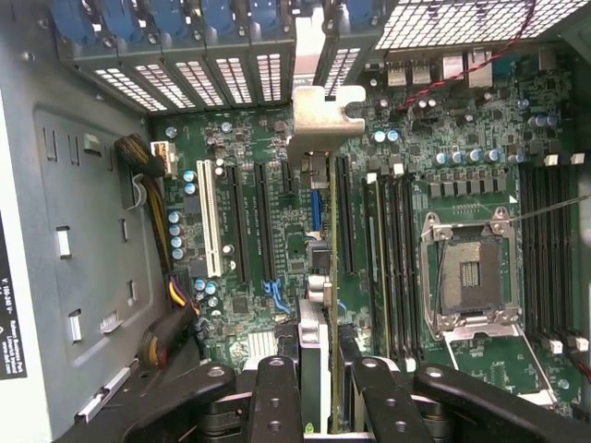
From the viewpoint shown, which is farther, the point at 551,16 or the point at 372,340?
the point at 372,340

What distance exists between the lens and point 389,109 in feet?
0.907

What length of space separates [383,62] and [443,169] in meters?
0.093

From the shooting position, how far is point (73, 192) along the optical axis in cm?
17.1

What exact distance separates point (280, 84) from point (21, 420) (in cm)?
21.1

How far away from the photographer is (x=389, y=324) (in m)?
0.285

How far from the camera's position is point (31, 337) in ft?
0.451

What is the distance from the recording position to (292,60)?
7.53 inches

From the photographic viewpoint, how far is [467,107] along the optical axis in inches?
11.00

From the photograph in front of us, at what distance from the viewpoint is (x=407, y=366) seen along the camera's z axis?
274 mm

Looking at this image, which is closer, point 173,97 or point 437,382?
point 437,382

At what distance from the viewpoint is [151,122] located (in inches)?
10.71

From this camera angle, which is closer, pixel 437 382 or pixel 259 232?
pixel 437 382

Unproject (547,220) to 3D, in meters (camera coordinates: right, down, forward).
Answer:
(0.201, -0.005, 0.286)

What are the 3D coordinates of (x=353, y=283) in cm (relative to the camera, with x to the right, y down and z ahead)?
(4.6, 4.5, 28.5)

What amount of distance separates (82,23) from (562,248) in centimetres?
34.8

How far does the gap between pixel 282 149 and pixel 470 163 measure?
0.482 ft

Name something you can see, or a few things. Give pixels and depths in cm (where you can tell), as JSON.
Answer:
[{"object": "green motherboard", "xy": [259, 147], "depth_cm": 27.7}, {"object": "empty processor socket", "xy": [472, 271], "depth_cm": 28.6}, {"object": "gpu", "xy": [334, 249]}]
